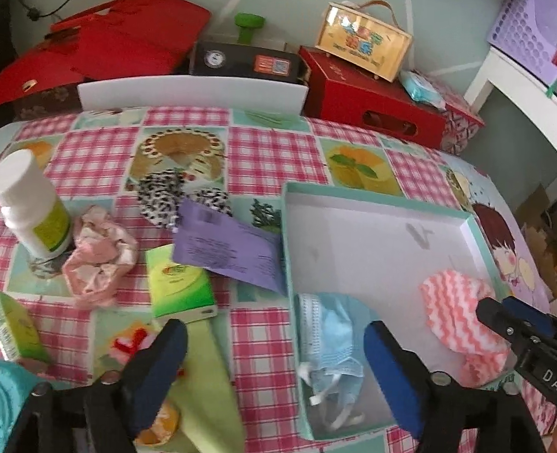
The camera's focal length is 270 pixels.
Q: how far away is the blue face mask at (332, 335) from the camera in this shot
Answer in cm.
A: 18.2 centimetres
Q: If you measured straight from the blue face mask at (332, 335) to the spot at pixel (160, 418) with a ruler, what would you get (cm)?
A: 13.4 centimetres
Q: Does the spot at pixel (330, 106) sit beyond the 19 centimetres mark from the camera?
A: yes
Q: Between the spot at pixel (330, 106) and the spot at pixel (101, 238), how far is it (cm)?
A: 43.2 centimetres
